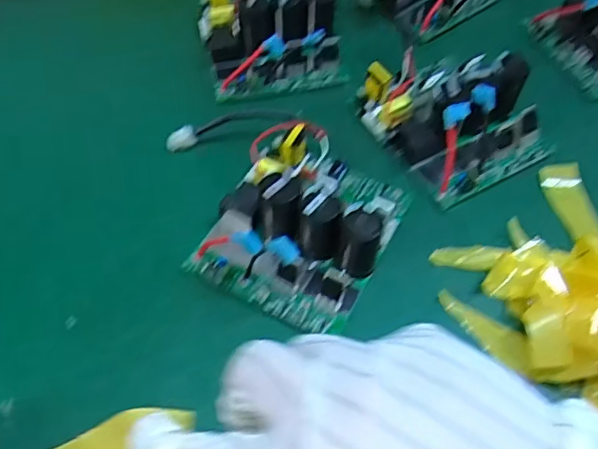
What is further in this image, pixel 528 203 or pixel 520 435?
pixel 528 203

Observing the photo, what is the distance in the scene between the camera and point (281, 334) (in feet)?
1.29

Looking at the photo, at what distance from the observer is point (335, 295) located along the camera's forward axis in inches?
15.38

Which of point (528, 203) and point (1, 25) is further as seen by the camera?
point (1, 25)

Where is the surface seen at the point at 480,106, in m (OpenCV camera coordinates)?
(0.140, -0.091, 0.454)

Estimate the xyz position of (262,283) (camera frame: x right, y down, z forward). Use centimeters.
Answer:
(-2.5, 4.1, 40.9)

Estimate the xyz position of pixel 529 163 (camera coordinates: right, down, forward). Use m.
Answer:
(0.189, -0.050, 0.482)

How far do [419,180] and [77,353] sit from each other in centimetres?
28.1

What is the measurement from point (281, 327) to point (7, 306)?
0.636 feet

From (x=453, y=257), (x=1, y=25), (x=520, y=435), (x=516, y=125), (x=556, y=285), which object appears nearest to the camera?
(x=520, y=435)

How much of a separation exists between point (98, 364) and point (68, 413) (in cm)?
3.4

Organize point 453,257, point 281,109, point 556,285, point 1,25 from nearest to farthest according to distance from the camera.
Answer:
point 556,285, point 453,257, point 281,109, point 1,25

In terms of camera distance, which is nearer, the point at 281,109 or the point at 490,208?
the point at 490,208

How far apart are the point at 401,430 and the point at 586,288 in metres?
0.25

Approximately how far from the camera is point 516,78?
1.539 feet

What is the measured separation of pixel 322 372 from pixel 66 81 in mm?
561

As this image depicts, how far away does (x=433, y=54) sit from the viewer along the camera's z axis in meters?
0.60

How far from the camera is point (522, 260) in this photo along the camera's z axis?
1.414 ft

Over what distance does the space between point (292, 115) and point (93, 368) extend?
267mm

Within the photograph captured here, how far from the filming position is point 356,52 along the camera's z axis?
1.860 feet

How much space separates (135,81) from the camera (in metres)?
0.64

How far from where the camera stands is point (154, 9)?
631 mm

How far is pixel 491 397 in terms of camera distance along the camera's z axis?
17.2 cm
